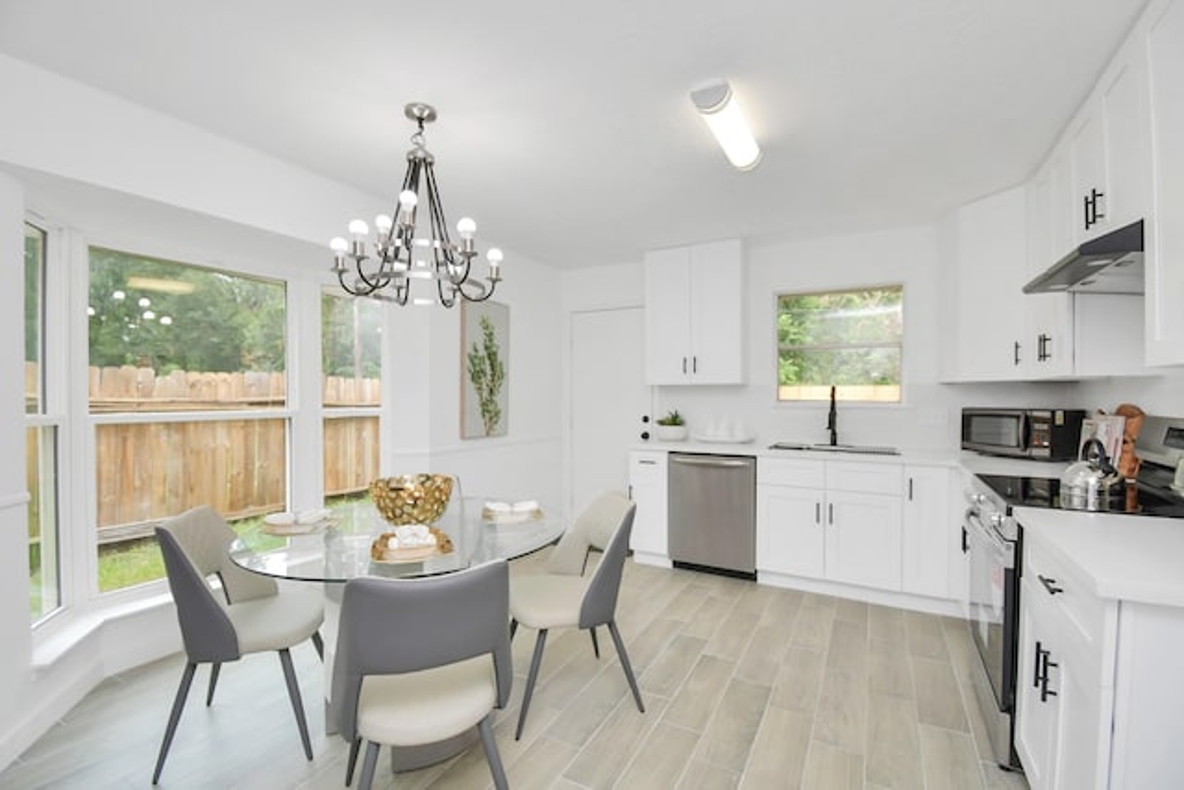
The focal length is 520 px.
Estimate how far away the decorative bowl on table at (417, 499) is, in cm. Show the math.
Edge pixels: (369, 495), (453, 492)
Actual span ≈ 32.9 cm
Span in pixels = √((453 - 369)² + (495 - 492)²) = 84 px
Depth = focal length · actual span / span in pixels = 520 · 32.9 / 84 = 203.7 cm
